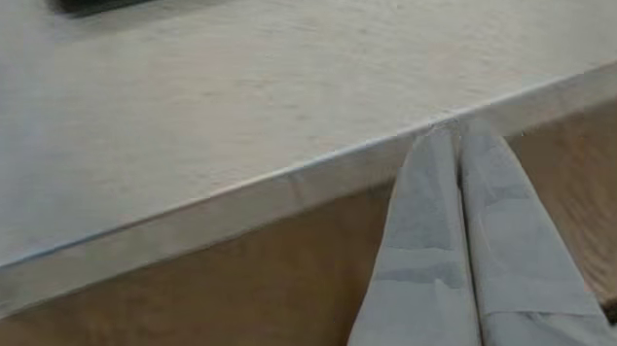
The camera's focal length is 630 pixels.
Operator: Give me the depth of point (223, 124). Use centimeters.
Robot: That's 35.9 cm.
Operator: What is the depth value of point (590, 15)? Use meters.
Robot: 0.400 m.
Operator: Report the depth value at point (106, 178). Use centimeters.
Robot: Roughly 34.8 cm.
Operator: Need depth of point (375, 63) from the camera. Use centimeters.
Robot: 37.5 cm.
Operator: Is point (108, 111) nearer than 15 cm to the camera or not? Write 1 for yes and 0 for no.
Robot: 0
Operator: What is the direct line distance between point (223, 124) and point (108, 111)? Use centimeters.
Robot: I'd say 5.9 cm.
